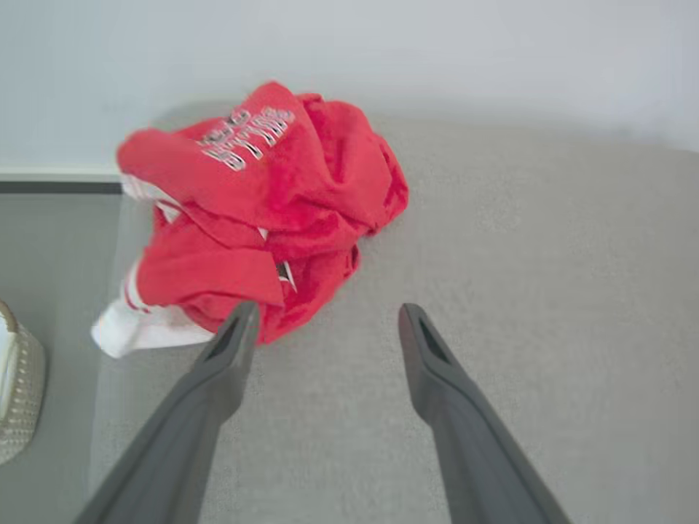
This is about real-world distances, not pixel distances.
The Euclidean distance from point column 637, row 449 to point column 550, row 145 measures 30.6 centimeters.
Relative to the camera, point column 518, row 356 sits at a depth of 29.2 centimeters.
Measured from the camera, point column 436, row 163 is 35.9 centimeters away.
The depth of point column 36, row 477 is 41.6 centimeters.
